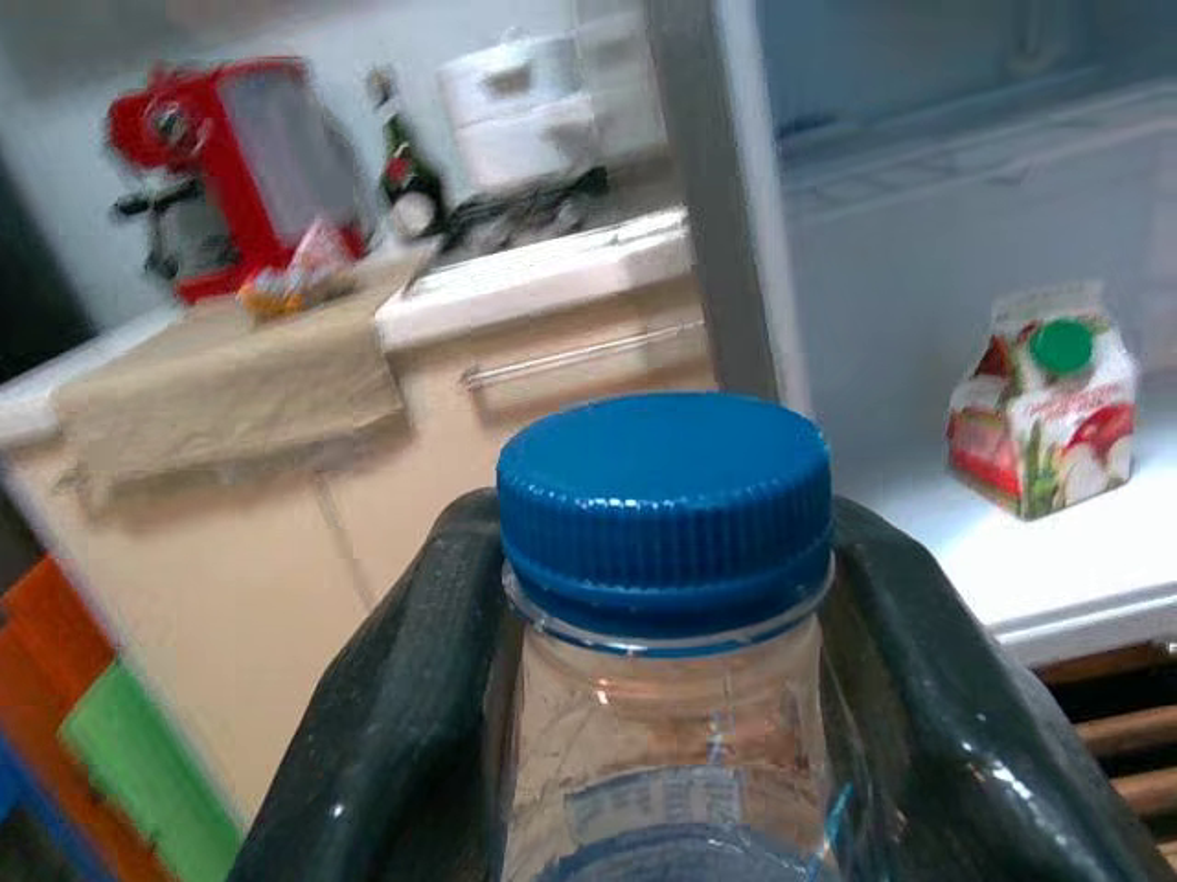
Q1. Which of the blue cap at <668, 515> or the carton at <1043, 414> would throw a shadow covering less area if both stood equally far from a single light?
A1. The blue cap.

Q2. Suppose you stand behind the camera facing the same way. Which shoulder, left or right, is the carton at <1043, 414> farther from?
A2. Left.

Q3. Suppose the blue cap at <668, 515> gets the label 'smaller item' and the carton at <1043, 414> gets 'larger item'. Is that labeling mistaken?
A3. No.

